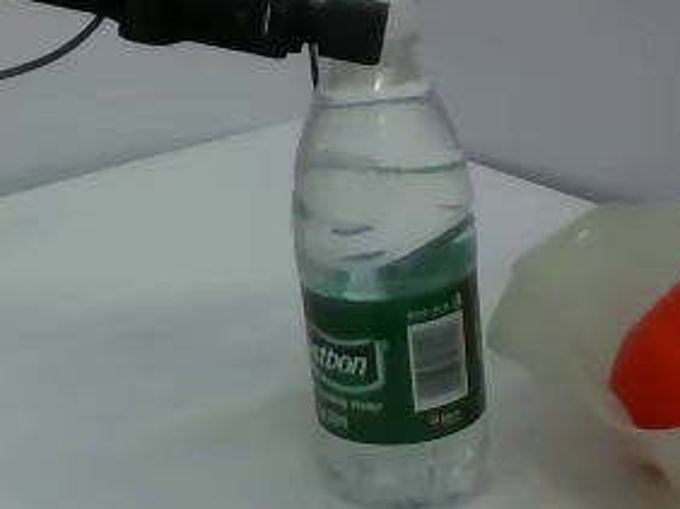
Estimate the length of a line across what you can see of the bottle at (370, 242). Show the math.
Real size ≈ 5.7 cm
Edge pixels: (297, 248), (473, 234)
Size in the image = sqrt((473 - 297)^2 + (248 - 234)^2) = 177 px
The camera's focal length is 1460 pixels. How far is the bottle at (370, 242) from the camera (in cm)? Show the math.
Distance from the camera = focal length * real size / size in the image = 1460 * 5.7 / 177 = 47.0 cm
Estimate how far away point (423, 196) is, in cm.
46.1
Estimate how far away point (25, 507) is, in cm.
54.7
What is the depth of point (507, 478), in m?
0.516
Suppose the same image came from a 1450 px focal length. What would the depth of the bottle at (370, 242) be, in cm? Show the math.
Distance from the camera = focal length * real size / size in the image = 1450 * 5.7 / 177 = 46.7 cm
